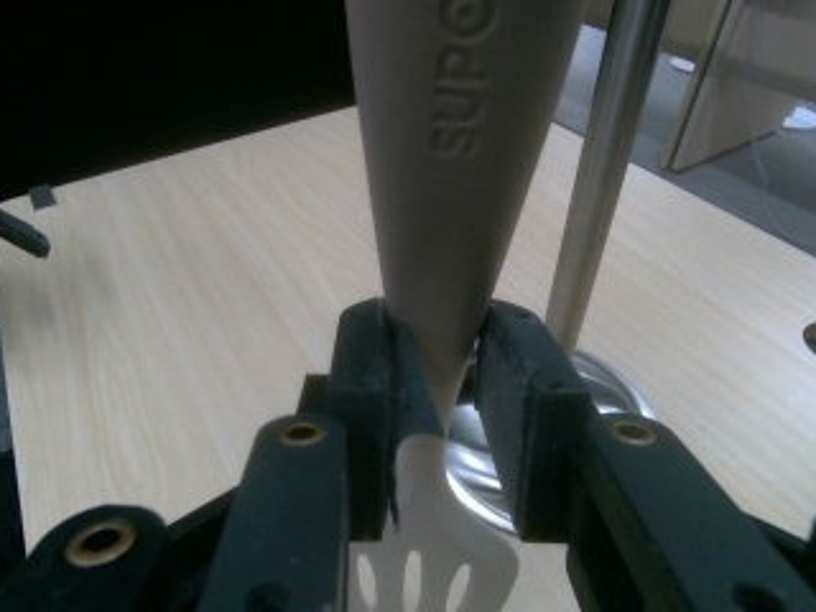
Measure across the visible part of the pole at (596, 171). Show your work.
Actual span: about 1.8 cm
Edges: (579, 168), (624, 178)
Apparent span = sqrt((624 - 579)^2 + (178 - 168)^2) = 46 px
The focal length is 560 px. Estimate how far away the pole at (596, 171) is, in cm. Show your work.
Depth = focal length * actual span / apparent span = 560 * 1.8 / 46 = 21.9 cm
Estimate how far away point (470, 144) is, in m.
0.07
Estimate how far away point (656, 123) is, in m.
2.00
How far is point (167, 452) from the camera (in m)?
0.34
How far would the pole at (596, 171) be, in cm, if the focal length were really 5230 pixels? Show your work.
Depth = focal length * actual span / apparent span = 5230 * 1.8 / 46 = 204.7 cm
